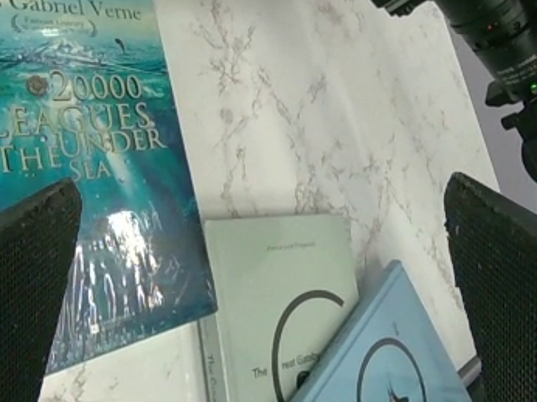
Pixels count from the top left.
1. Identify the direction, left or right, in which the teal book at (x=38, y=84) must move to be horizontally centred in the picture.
right
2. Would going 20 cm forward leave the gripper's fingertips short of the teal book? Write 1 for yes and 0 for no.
0
